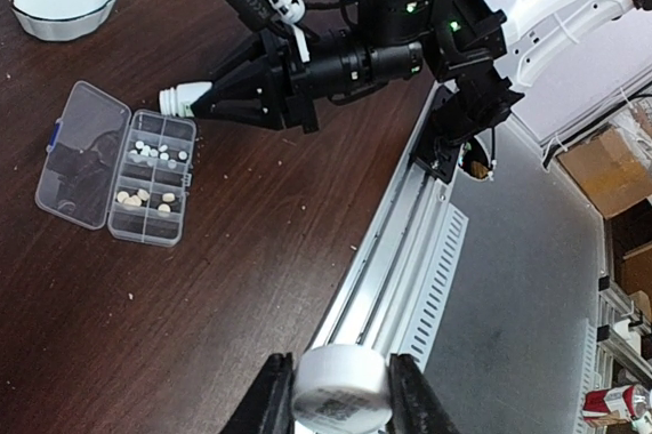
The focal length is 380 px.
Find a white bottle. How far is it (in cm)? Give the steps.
Position in the image: (177, 99)
Endpoints: (185, 83), (185, 117)
Size in pixels = 117 - 83 = 34 px
True size ≈ 2.9 cm
Distance from the camera = focal length * true size / size in pixels = 380 * 2.9 / 34 = 32.4 cm
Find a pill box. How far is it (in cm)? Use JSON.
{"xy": [90, 165], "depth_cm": 29.9}
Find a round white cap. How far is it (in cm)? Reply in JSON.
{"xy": [341, 379], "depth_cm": 7.5}
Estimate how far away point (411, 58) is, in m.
0.313
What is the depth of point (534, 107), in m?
0.701
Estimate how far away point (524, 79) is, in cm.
42.7
